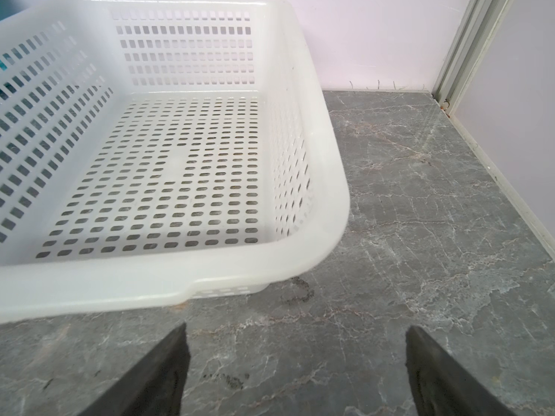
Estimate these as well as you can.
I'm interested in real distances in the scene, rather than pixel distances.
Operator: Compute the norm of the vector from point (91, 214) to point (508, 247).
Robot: Approx. 362 millimeters.
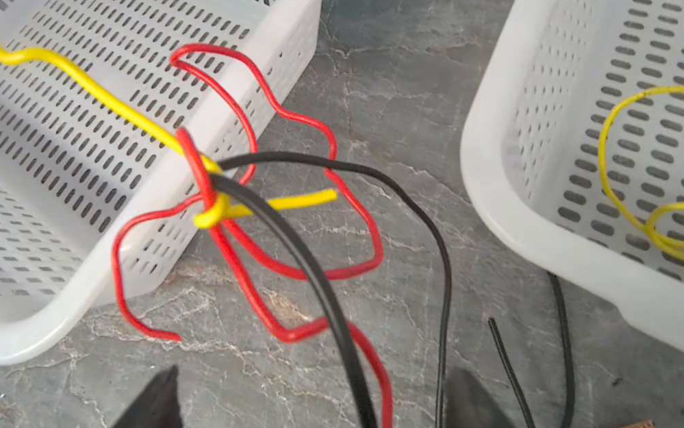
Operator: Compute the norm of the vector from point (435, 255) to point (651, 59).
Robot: Approx. 166 millimeters.
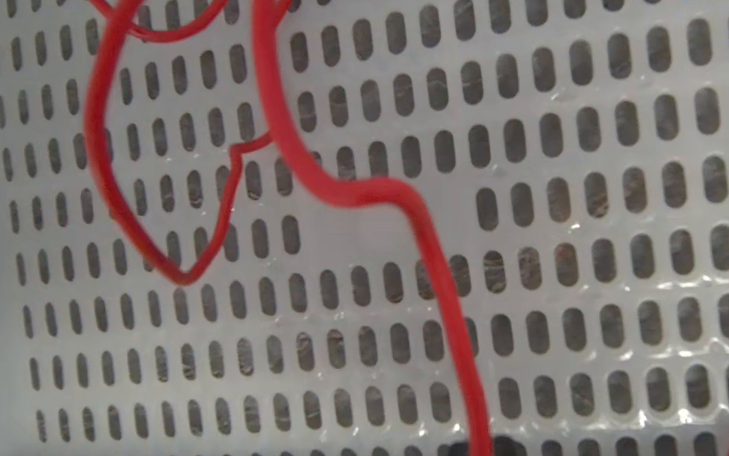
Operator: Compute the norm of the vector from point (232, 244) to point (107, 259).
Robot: Approx. 42 millimeters.
